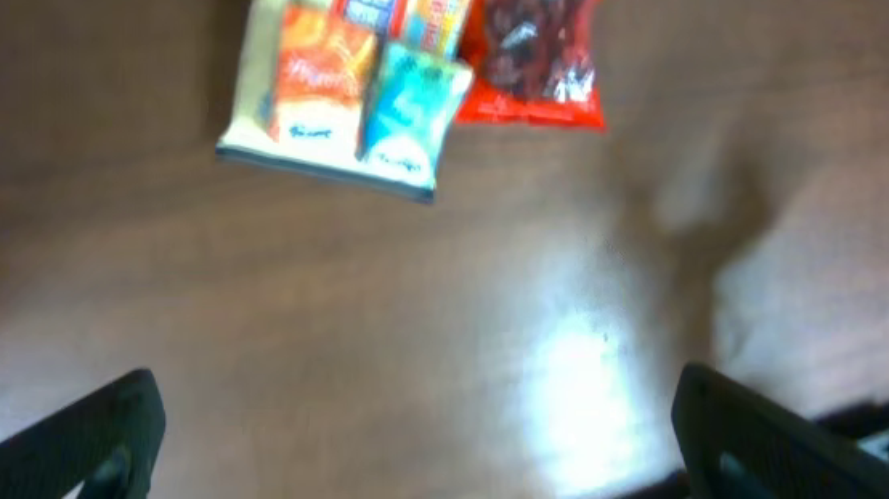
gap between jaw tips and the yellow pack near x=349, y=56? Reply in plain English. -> That's about 231 mm.
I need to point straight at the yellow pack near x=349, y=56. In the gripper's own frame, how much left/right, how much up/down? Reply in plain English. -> Move 40 mm to the left and 22 mm up.
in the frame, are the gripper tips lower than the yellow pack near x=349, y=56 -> Yes.
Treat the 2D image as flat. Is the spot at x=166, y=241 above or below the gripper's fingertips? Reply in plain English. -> In the 2D image, the spot at x=166, y=241 is above the gripper's fingertips.
